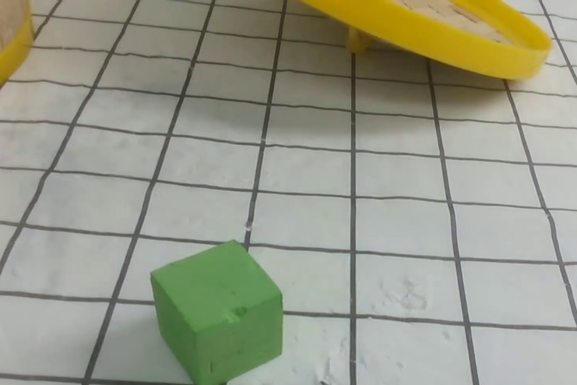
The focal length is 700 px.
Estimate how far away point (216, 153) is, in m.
0.360
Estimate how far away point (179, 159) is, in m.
0.354
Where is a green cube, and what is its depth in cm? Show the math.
Location: (217, 294)
Edge pixels: (192, 256), (249, 369)
Apparent span = √((249 − 192)² + (369 − 256)²) = 127 px
Actual span ≈ 4.6 cm
Distance from the camera = focal length × actual span / apparent span = 700 × 4.6 / 127 = 25.4 cm
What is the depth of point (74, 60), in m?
0.415
